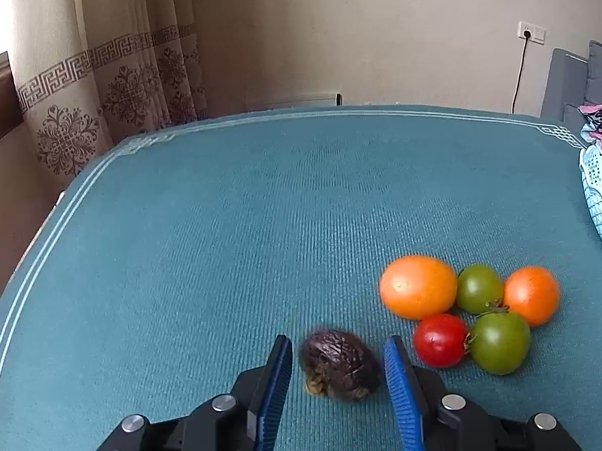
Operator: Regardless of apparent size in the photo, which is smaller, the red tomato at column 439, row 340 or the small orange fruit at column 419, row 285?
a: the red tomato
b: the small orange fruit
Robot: a
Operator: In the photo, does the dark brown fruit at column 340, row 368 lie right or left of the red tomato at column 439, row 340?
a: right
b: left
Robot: b
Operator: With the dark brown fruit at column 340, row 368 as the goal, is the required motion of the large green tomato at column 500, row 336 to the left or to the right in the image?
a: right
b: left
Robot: b
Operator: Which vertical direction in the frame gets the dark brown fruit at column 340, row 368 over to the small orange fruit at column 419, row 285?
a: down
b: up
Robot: b
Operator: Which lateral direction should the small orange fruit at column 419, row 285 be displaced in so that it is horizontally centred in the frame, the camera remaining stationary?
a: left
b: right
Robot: a
